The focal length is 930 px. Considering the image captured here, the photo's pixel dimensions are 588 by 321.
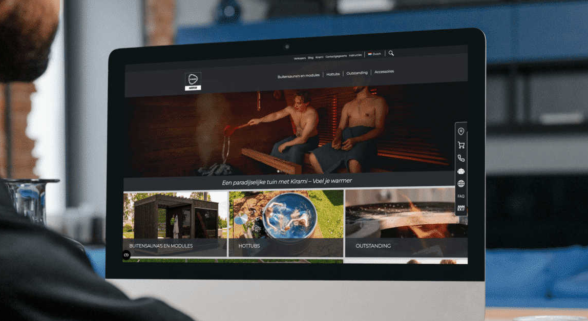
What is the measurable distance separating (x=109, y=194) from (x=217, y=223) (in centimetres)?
16

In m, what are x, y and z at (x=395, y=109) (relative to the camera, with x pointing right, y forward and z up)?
(0.13, 1.17, 0.06)

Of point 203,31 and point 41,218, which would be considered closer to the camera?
point 41,218

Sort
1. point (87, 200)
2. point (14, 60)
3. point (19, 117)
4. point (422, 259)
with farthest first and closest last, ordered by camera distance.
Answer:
1. point (87, 200)
2. point (19, 117)
3. point (422, 259)
4. point (14, 60)

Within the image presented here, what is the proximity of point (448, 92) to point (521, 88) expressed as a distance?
484 cm

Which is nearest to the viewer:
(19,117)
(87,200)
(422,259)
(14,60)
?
(14,60)

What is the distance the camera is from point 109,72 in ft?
4.13

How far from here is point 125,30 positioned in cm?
634

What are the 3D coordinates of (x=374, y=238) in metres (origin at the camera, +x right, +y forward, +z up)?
(0.10, 1.15, -0.10)

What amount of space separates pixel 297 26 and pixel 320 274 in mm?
4802

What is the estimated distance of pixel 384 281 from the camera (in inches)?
44.7

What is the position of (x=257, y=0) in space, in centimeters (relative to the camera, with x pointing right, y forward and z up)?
(-25, 637, 110)

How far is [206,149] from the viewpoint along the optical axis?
1.22 meters

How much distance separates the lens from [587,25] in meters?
5.47

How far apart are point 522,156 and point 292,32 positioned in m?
1.62

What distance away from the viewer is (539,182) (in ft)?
18.6

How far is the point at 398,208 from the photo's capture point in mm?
1151

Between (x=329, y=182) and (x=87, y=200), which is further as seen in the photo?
(x=87, y=200)

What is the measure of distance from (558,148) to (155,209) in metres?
4.89

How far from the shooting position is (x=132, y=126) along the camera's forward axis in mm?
1253

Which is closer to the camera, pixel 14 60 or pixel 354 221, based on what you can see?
pixel 14 60

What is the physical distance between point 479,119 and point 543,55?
15.1 ft

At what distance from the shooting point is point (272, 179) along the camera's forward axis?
1.18 metres
